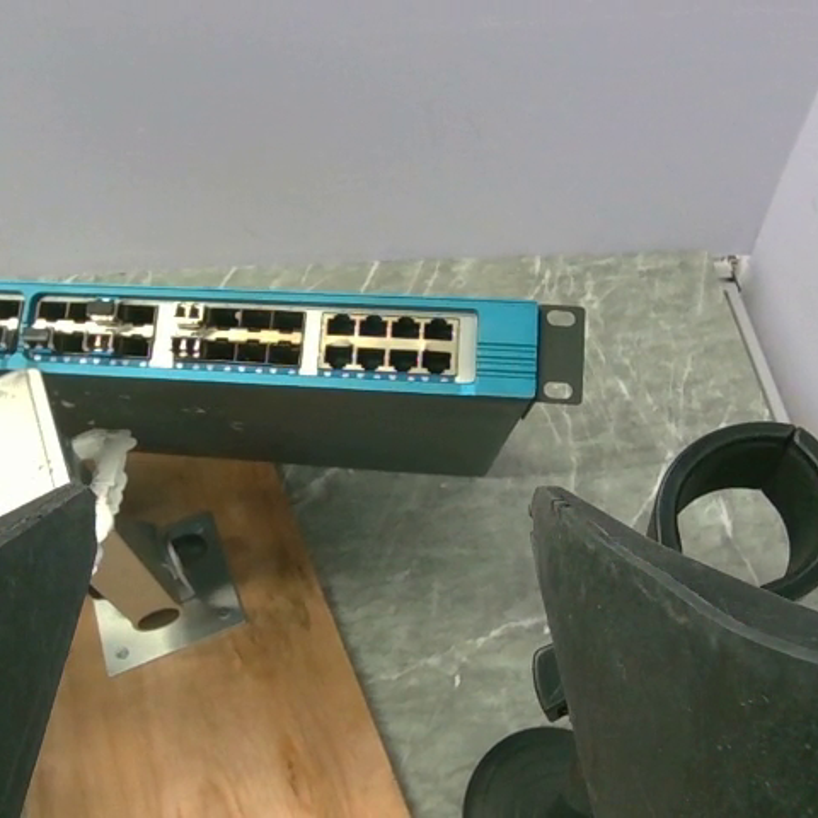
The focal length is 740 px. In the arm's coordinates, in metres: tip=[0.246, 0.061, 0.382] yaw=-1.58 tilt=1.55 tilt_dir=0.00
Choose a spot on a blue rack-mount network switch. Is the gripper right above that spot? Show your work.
Blue rack-mount network switch: at (326, 379)
Spot straight below the gripper: below the image
Offset right in the image ≈ -0.014 m
Offset up in the image ≈ 0.130 m
Image right, in the arm's axes = (cos(yaw), sin(yaw)) = (cos(-1.58), sin(-1.58)) = (-0.009, -1.000)
Image up, in the arm's axes = (-sin(yaw), cos(yaw)) = (1.000, -0.009)
Move = offset right · image right + offset up · image up = -0.014 · (-0.009, -1.000) + 0.130 · (1.000, -0.009) = (0.130, 0.013) m
New position = tip + move = (0.246, 0.061) + (0.130, 0.013) = (0.376, 0.074) m
Distance to move = √(0.130² + 0.013²) = 0.131 m
Lined up (within 0.02 m)? 0.131 ≥ 0.02, so no
